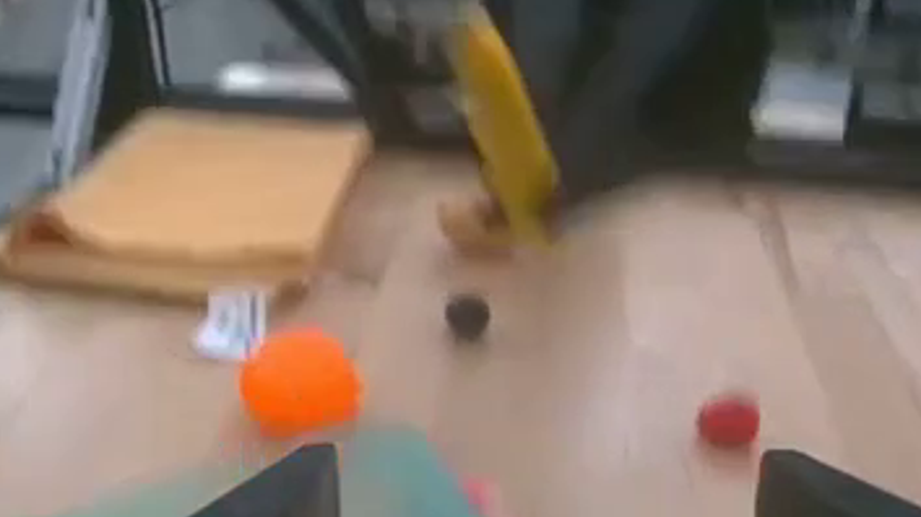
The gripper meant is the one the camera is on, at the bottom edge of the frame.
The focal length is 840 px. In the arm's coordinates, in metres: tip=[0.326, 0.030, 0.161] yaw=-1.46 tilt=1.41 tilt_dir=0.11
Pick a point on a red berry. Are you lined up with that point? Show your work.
Red berry: at (732, 419)
Going straight down, the gripper lands: below the image
Error right in the image ≈ 0.114 m
Error up in the image ≈ 0.228 m
Image right, in the arm's axes = (cos(yaw), sin(yaw)) = (cos(-1.46), sin(-1.46)) = (0.111, -0.994)
Image up, in the arm's axes = (-sin(yaw), cos(yaw)) = (0.994, 0.111)
Move = error right × image right + error up × image up = 0.114 × (0.111, -0.994) + 0.228 × (0.994, 0.111) = (0.239, -0.088) m
Target = tip + move = (0.326, 0.030) + (0.239, -0.088) = (0.565, -0.058) m
Distance to move = √(0.239² + (-0.088)²) = 0.255 m
Lined up (within 0.02 m)? 0.255 ≥ 0.02, so no
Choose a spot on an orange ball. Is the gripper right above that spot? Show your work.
Orange ball: at (297, 383)
Going straight down, the gripper lands: below the image
Error right in the image ≈ -0.078 m
Error up in the image ≈ 0.221 m
Image right, in the arm's axes = (cos(yaw), sin(yaw)) = (cos(-1.46), sin(-1.46)) = (0.111, -0.994)
Image up, in the arm's axes = (-sin(yaw), cos(yaw)) = (0.994, 0.111)
Move = error right × image right + error up × image up = -0.078 × (0.111, -0.994) + 0.221 × (0.994, 0.111) = (0.211, 0.102) m
Target = tip + move = (0.326, 0.030) + (0.211, 0.102) = (0.537, 0.132) m
Distance to move = √(0.211² + 0.102²) = 0.234 m
Lined up (within 0.02 m)? 0.234 ≥ 0.02, so no
